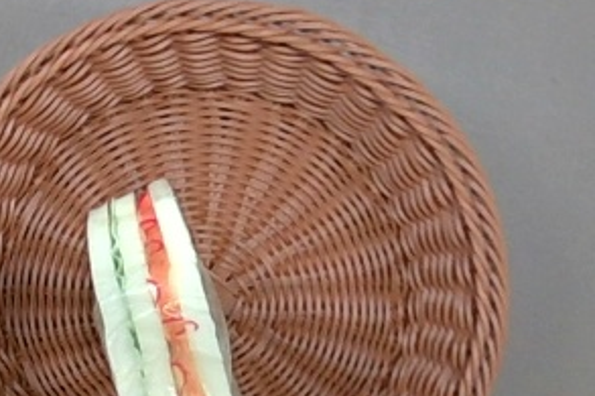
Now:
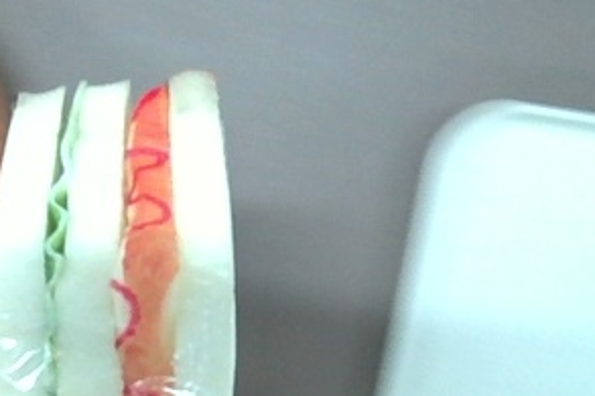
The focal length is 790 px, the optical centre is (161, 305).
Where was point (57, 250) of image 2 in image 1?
out of view
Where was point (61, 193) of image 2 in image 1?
out of view
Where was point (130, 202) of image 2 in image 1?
out of view
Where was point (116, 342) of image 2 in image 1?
out of view
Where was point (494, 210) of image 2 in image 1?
out of view
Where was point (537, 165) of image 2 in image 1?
out of view
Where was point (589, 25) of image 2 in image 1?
out of view
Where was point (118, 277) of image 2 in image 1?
out of view
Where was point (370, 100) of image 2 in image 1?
out of view
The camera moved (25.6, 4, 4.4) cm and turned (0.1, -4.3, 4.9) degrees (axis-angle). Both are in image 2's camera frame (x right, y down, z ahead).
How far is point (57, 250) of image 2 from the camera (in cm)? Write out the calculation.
Match in image 1: out of view, so can't triangulate
Depth by eye: about 16.9 cm
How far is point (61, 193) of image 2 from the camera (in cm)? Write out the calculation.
Match in image 1: out of view, so can't triangulate
Depth by eye: about 17.5 cm
